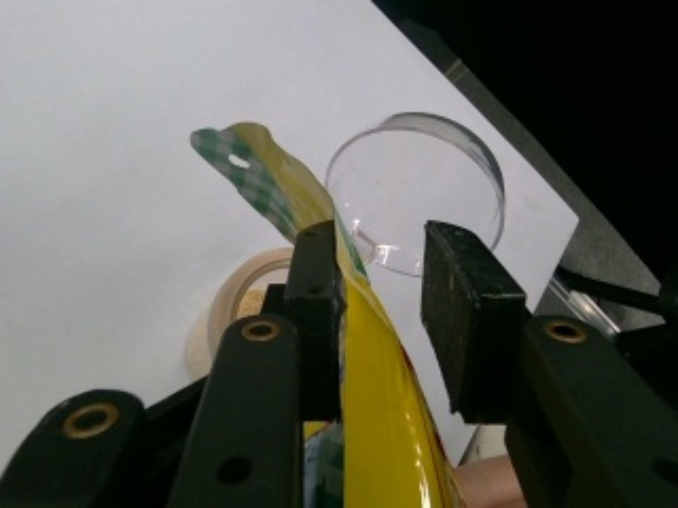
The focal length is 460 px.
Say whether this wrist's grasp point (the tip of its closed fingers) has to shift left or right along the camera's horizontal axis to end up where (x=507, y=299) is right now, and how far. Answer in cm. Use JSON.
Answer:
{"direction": "right", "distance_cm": 1.9}

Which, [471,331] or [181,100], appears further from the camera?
[181,100]

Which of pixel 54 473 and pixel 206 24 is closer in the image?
pixel 54 473

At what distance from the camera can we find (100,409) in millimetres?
60

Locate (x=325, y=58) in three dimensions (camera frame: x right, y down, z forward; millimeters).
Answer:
(-12, -173, 405)

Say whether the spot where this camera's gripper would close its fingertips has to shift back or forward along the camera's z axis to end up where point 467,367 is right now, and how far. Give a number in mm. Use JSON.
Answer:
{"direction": "back", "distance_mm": 30}

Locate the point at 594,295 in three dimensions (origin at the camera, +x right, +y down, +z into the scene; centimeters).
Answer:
(75.1, 12.2, 135.0)

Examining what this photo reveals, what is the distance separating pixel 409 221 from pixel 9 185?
23.5 centimetres

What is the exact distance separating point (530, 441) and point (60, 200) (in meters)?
0.293

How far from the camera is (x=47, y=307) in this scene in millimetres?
257

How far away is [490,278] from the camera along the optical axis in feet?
0.274

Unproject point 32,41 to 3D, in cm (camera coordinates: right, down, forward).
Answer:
(-20.2, -14.1, 30.1)

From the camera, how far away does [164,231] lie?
0.298 metres

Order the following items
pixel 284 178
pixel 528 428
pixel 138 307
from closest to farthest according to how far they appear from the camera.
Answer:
1. pixel 528 428
2. pixel 284 178
3. pixel 138 307

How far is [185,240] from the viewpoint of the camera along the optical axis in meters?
0.302

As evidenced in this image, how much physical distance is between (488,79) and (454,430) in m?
1.116

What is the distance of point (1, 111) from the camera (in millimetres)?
279

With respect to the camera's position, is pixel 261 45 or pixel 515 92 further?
pixel 515 92

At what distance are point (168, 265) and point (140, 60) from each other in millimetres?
156

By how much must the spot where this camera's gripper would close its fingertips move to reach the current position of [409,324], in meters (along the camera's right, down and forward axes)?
(0.045, 0.053, 0.244)

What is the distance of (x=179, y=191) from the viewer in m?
0.311

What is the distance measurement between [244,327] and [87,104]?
0.968ft

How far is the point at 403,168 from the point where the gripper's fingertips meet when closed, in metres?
0.097

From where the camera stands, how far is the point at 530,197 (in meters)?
0.458

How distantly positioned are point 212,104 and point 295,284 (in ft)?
0.971

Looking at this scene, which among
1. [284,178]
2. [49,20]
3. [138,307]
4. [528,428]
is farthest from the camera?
[49,20]

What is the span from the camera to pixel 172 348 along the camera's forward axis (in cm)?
27.8
